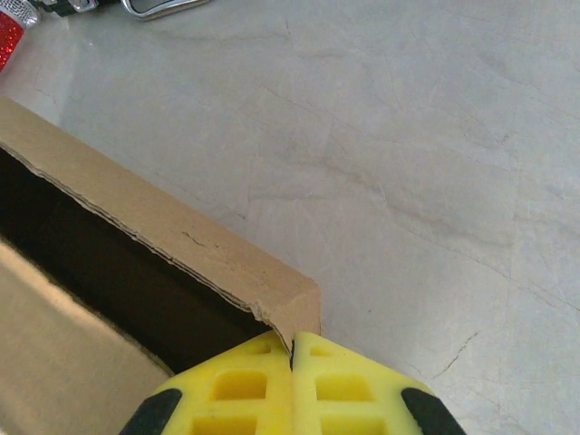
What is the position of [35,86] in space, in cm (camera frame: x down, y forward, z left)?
(-14.5, 38.8, 27.5)

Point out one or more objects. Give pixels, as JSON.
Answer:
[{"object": "wall", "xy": [172, 237]}, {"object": "red cylinder", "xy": [7, 36]}]

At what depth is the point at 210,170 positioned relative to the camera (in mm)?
316

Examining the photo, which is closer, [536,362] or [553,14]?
[536,362]

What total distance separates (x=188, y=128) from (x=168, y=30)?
0.128m

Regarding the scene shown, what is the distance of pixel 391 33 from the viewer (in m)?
0.324

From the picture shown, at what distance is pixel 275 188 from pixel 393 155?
101 mm

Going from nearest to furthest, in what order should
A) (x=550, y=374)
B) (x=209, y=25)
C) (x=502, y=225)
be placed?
(x=550, y=374) → (x=502, y=225) → (x=209, y=25)

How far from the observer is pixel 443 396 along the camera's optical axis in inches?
9.19

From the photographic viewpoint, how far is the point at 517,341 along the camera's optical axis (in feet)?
0.772

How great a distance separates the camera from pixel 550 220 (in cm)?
25.3

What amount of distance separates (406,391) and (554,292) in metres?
0.240

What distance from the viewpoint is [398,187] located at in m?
0.281

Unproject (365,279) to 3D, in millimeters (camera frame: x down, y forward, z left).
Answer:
(45, 265, -59)

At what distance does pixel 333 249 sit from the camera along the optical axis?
0.904 ft

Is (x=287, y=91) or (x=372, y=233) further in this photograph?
(x=287, y=91)

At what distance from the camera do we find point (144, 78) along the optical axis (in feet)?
1.189

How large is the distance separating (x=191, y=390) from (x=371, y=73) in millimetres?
312
